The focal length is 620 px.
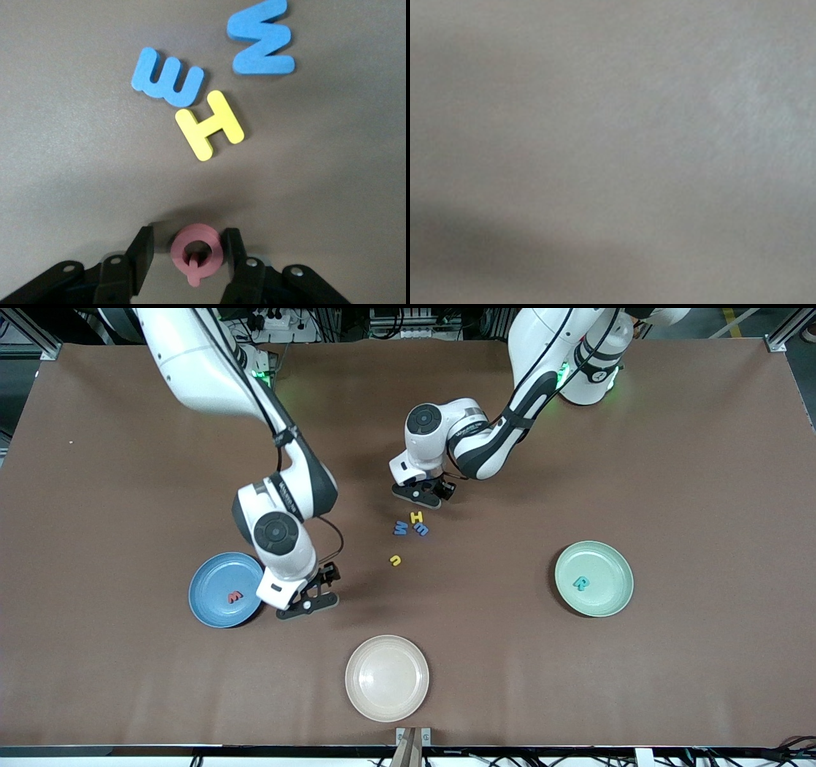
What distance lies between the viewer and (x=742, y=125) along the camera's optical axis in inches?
10.08

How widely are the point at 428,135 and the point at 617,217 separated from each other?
0.083 metres

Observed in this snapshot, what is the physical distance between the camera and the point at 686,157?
0.255m

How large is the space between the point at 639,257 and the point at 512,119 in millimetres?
78

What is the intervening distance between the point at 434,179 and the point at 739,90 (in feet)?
0.423

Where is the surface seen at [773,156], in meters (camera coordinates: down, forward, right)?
(0.002, 0.259, 0.068)

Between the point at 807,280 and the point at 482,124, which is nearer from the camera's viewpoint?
the point at 482,124

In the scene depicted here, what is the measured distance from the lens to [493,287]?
0.252 m

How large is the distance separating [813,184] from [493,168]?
0.442ft

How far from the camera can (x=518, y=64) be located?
0.799 feet

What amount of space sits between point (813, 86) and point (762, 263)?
78 mm

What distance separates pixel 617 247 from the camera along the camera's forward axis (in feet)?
0.839

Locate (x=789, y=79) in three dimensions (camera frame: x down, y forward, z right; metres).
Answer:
(-0.030, 0.256, 0.074)

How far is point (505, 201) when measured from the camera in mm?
249

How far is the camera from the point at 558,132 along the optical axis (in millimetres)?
248

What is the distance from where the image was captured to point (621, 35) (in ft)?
0.809

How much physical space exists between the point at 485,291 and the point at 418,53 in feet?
0.328

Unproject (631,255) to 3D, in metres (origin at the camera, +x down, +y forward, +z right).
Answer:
(0.044, 0.257, 0.008)

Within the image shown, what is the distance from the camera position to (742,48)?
9.95 inches

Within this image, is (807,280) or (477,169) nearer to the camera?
(477,169)
